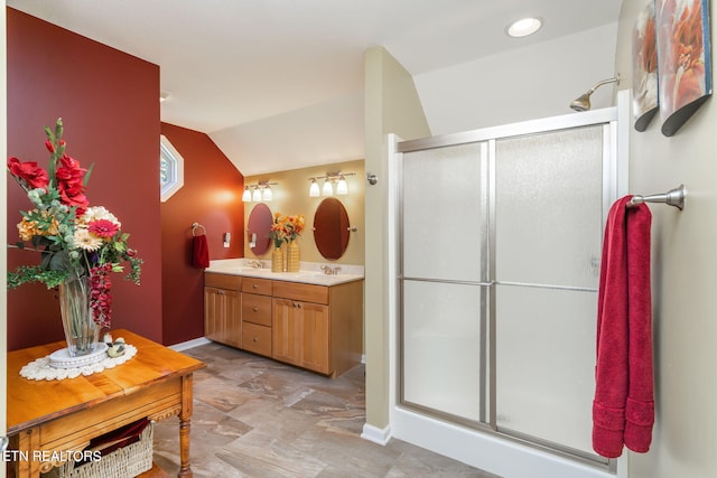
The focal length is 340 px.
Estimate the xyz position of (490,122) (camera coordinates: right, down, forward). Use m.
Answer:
(0.95, -0.84, 2.43)

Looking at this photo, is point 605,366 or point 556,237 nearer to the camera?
point 605,366

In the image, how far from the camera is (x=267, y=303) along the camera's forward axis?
11.2 ft

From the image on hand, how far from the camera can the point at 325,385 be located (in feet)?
9.70

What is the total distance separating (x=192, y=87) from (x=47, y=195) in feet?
5.66

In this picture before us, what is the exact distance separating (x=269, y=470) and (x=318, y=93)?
2.72m

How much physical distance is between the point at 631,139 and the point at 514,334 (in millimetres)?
1103

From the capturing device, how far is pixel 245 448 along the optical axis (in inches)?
82.0

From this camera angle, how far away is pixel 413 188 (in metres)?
2.18

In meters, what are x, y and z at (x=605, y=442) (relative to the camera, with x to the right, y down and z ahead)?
(0.76, 0.63, 1.03)

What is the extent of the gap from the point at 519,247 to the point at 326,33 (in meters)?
1.67

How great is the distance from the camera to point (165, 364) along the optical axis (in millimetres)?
1537

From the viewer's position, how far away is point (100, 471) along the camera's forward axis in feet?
4.66

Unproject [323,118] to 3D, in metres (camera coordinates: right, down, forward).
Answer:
(-0.34, -1.16, 3.22)

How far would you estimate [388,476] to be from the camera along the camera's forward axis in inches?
72.2

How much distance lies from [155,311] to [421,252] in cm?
187

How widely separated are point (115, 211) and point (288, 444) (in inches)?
72.1

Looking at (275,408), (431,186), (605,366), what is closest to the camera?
(605,366)

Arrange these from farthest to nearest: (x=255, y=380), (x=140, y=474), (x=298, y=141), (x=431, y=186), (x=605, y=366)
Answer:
(x=298, y=141), (x=255, y=380), (x=431, y=186), (x=140, y=474), (x=605, y=366)

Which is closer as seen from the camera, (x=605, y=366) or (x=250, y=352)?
(x=605, y=366)

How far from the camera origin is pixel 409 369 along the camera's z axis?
2207 mm

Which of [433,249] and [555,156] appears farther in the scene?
[433,249]

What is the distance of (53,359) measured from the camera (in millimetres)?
1436
